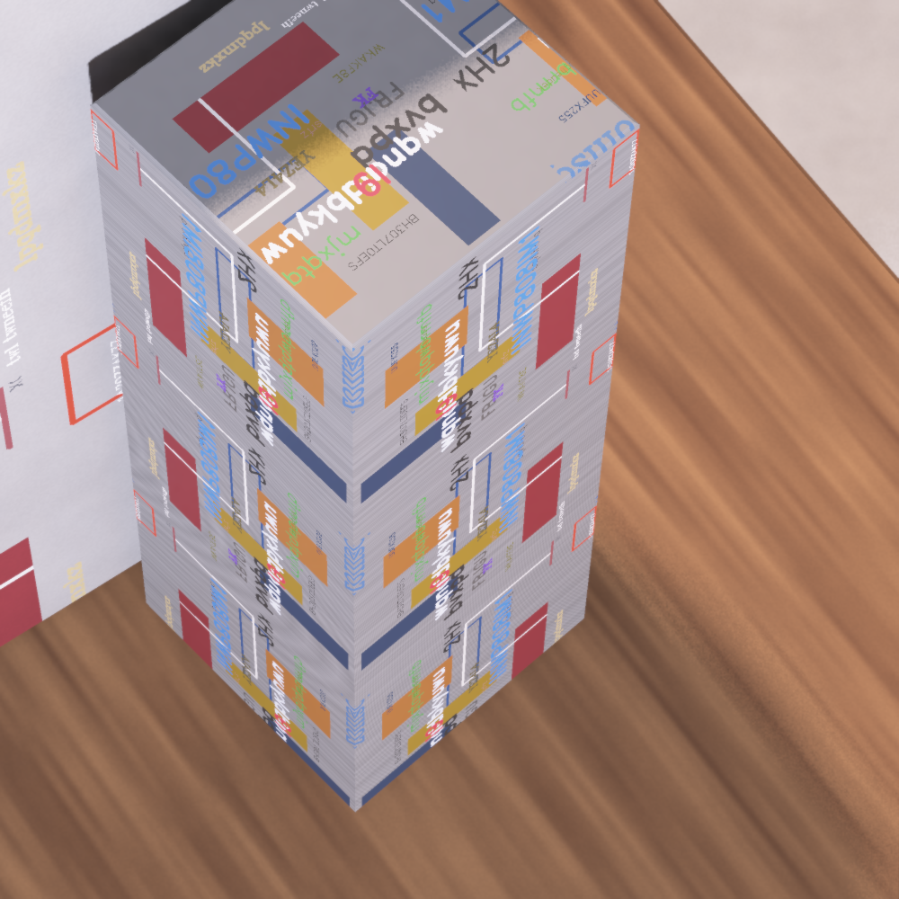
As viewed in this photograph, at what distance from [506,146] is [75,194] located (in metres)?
0.095

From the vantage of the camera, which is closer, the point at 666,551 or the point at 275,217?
the point at 275,217

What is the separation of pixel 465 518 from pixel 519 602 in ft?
0.217

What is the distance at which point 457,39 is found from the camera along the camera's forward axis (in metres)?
0.707

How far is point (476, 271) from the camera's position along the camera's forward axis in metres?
0.691

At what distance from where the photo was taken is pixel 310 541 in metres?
0.759

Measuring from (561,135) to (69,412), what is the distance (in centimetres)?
15.8

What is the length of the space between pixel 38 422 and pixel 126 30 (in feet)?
0.402

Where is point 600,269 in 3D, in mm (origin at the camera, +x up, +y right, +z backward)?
(35, 29, -735)

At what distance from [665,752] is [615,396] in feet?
0.309

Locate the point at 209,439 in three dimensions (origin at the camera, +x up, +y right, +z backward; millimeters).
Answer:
(2, -49, -768)

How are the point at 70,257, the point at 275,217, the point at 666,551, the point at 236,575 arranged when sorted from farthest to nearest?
the point at 666,551 > the point at 236,575 > the point at 70,257 > the point at 275,217

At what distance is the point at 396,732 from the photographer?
837 mm

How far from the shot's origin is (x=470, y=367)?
0.721 meters

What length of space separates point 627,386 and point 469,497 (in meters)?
0.149

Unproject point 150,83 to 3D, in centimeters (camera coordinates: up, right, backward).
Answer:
(6.8, -5.5, -70.1)

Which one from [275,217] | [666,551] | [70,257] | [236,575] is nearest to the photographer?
[275,217]

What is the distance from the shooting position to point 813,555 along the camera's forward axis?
0.889 m

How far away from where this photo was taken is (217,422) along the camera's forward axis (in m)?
0.758

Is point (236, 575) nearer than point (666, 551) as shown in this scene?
Yes

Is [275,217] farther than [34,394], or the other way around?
[34,394]

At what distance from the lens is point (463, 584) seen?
2.633ft

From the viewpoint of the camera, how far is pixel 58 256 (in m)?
0.755
